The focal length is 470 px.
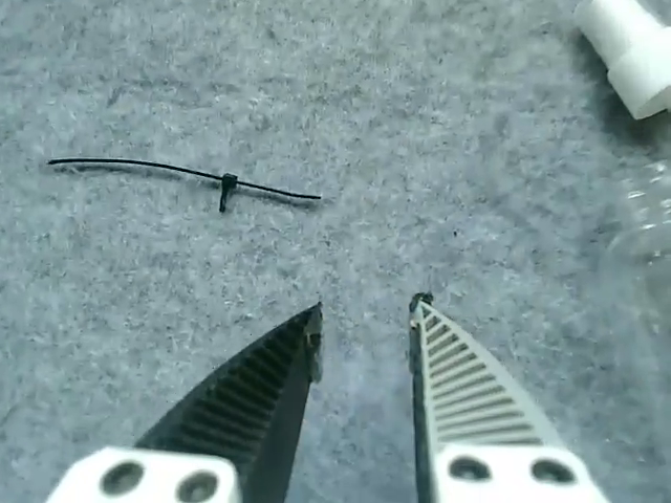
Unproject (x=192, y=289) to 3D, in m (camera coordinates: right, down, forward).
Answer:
(-0.052, 0.014, 0.173)

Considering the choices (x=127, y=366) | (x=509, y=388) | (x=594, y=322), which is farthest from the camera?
(x=127, y=366)

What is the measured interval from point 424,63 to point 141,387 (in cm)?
15.4

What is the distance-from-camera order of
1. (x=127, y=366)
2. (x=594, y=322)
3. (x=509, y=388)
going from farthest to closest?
(x=127, y=366)
(x=594, y=322)
(x=509, y=388)

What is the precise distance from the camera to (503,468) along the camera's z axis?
74 mm

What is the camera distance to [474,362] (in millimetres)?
106

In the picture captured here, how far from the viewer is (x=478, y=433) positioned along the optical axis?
8.5cm

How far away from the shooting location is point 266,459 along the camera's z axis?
9.0 cm

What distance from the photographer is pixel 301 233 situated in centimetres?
16.9

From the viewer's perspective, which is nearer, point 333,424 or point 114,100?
point 333,424

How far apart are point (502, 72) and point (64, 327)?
0.18m

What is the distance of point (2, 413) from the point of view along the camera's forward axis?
0.18 meters

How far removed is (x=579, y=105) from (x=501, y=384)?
10.8 cm

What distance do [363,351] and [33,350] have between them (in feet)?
0.42

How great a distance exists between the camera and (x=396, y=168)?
165 mm

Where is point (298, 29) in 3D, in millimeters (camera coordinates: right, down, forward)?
(-14, -82, 177)

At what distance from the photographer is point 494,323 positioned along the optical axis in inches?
6.11

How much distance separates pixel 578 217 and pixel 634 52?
0.05 m

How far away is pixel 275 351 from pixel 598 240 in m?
0.11

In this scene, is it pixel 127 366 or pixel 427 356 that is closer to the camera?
pixel 427 356

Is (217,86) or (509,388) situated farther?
(217,86)

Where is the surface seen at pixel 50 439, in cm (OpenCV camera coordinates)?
(-10.6, 7.0, 17.7)

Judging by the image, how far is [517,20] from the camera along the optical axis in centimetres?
16.4
